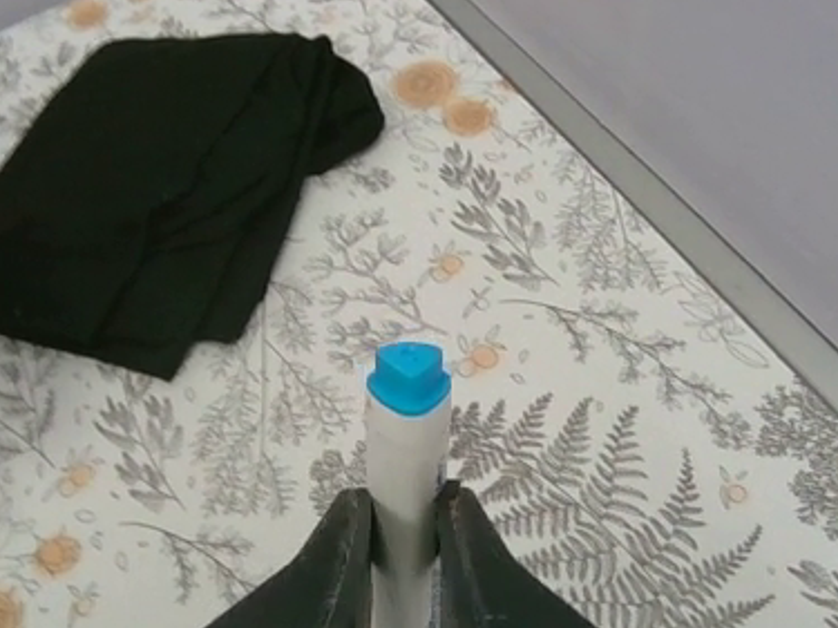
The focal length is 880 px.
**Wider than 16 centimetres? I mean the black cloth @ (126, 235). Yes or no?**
Yes.

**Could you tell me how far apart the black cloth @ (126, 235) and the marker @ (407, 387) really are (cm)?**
The estimated distance from the marker @ (407, 387) to the black cloth @ (126, 235) is 36.7 centimetres.

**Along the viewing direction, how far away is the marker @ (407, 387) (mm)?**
From the lens, the marker @ (407, 387) is about 129 millimetres away.

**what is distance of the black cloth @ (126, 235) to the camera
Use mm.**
The range from the camera to the black cloth @ (126, 235) is 454 millimetres.

